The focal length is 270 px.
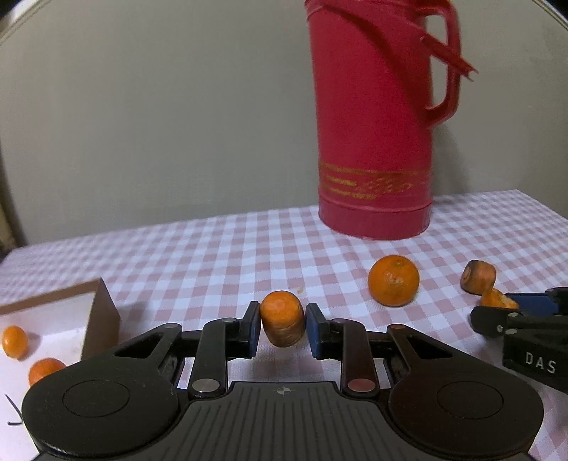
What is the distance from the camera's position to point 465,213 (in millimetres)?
330

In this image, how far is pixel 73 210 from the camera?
406 mm

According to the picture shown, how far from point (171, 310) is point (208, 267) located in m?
0.07

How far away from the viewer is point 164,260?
0.958 ft

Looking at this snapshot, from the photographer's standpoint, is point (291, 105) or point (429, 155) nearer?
point (429, 155)

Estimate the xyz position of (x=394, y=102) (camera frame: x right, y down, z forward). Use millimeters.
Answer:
(109, -140, 218)

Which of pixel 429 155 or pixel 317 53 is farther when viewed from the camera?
pixel 429 155

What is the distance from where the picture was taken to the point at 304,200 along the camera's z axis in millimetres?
427

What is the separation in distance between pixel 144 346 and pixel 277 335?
7.6 centimetres

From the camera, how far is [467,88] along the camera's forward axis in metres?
0.33

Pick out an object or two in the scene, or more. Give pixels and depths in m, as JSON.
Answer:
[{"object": "cardboard box", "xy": [99, 315], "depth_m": 0.160}, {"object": "checked tablecloth", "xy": [213, 255], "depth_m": 0.292}, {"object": "carrot chunk", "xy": [283, 322], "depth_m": 0.137}]

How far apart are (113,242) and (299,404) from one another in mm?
399

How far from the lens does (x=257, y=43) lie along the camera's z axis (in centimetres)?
30.6

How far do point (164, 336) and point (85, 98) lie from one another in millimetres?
475

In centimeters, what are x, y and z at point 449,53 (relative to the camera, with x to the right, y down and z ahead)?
(14.0, -16.0, 14.5)

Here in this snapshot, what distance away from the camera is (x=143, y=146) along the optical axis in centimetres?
36.8

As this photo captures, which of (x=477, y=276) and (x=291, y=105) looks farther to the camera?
(x=291, y=105)

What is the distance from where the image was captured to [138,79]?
0.31 metres
